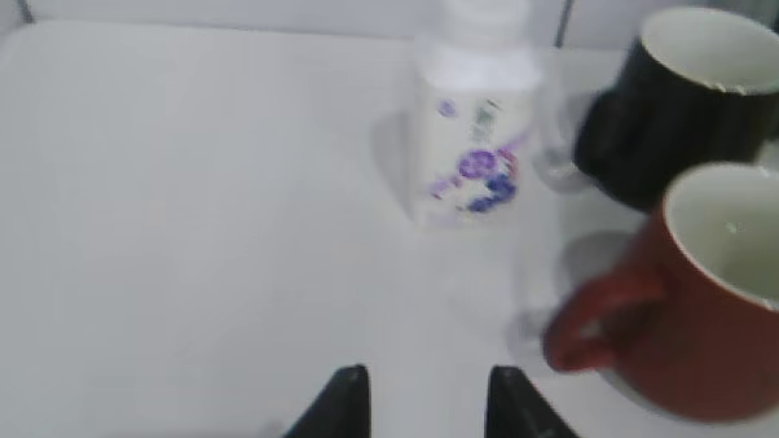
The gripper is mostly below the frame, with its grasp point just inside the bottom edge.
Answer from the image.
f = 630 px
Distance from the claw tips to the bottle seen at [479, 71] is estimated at 7.8 inches.
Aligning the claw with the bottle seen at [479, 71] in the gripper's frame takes 1.0 inches right and 1.8 inches up.
